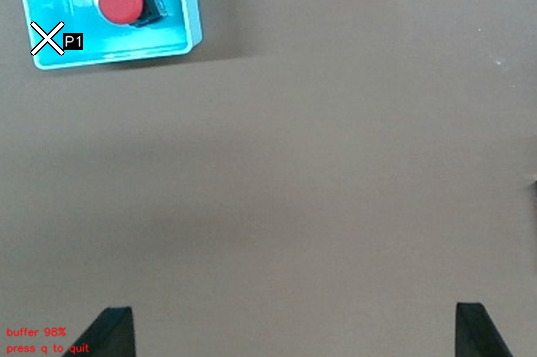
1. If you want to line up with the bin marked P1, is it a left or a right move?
To center on the bin marked P1, the arm must translate left.
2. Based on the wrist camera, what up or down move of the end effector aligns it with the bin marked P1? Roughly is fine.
In the wrist camera image, the vertical offset of the bin marked P1 from the gripper's pointing line is 10 centimeters up.
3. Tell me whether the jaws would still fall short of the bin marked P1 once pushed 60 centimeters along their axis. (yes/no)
no
